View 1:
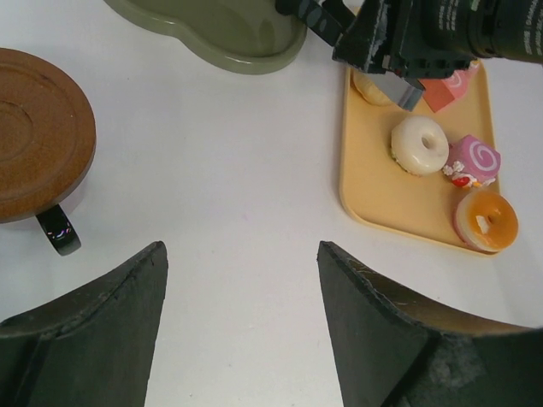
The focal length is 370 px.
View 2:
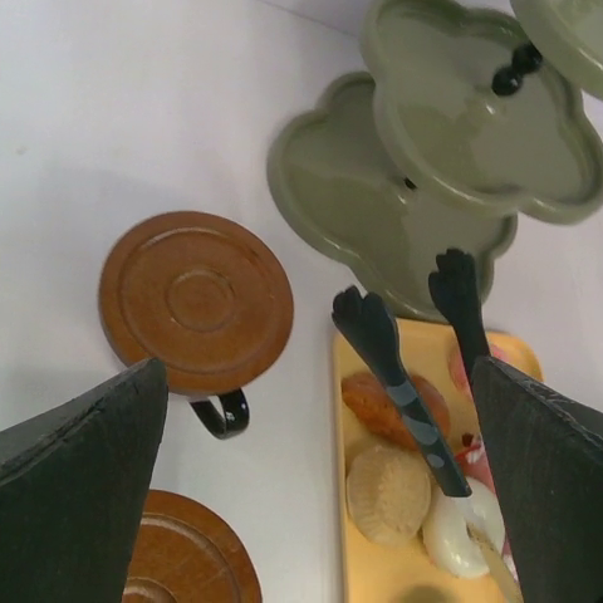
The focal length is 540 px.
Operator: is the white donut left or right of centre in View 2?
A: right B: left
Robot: A: right
